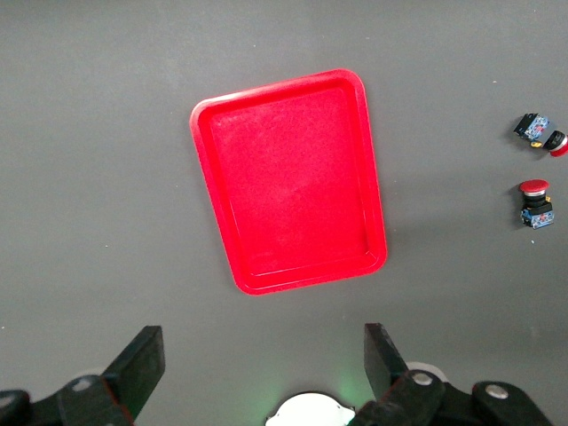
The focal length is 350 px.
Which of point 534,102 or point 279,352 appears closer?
point 534,102

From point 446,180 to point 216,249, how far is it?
40.7cm

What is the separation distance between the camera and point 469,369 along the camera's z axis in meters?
0.676

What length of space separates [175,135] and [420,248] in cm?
45.4

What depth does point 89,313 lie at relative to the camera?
636 millimetres

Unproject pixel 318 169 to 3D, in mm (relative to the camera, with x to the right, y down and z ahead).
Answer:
(51, -76, 561)

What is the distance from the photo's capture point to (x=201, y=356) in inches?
26.17

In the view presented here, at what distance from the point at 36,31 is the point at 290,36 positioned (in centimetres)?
37.1

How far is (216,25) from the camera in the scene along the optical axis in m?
0.497

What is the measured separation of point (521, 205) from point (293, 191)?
38.8 cm

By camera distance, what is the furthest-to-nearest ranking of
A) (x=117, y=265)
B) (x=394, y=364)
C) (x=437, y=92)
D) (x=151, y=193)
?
(x=117, y=265), (x=151, y=193), (x=437, y=92), (x=394, y=364)

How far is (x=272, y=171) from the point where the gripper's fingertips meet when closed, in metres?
0.420

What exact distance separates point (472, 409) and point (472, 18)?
0.570 meters

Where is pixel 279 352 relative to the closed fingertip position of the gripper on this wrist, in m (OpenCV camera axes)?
(-0.004, 0.201, 0.499)

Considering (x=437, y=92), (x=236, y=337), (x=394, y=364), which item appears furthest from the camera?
(x=236, y=337)

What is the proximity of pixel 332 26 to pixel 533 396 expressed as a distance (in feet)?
2.632

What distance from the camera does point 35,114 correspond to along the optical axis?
533mm

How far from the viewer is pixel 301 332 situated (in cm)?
65.0

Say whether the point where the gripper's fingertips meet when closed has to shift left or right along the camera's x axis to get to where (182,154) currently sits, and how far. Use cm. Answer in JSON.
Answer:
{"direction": "left", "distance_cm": 15.7}

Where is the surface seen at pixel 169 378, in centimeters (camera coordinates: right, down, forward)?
(-23.3, 32.2, 68.0)

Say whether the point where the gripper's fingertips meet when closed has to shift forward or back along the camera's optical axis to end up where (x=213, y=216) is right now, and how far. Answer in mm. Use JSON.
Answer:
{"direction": "forward", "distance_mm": 418}

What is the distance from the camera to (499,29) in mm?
500

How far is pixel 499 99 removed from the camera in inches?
20.83

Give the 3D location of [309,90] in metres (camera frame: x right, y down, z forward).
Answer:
(0.034, -0.189, 0.513)

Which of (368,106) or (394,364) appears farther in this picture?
(368,106)

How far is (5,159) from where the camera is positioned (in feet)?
1.812

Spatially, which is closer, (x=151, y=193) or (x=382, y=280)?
(x=151, y=193)
